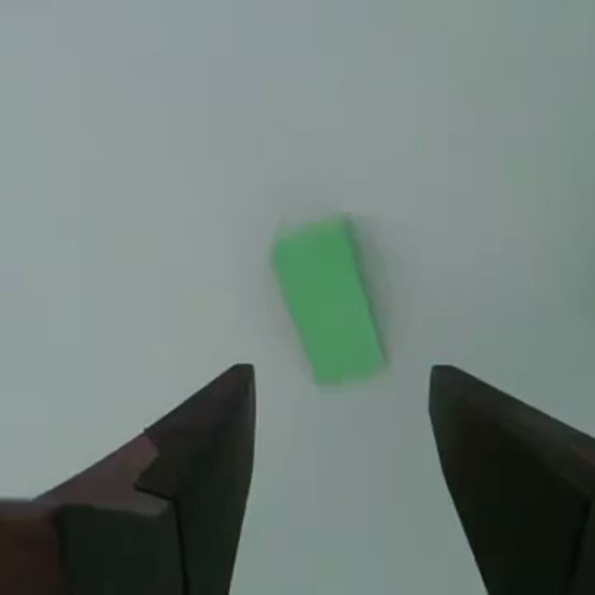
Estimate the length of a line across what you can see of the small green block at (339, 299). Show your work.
Physical span ≈ 3.1 cm
Endpoints: (291, 312), (366, 292)
Span in the image = √((366 − 291)² + (312 − 292)²) = 78 px
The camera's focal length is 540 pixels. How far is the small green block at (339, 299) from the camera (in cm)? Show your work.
Distance from the camera = focal length × physical span / span in the image = 540 × 3.1 / 78 = 21.5 cm
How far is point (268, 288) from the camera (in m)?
0.22
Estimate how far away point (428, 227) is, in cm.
21.3
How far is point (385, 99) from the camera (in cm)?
21.9
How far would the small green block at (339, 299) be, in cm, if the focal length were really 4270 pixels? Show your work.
Distance from the camera = focal length × physical span / span in the image = 4270 × 3.1 / 78 = 169.7 cm
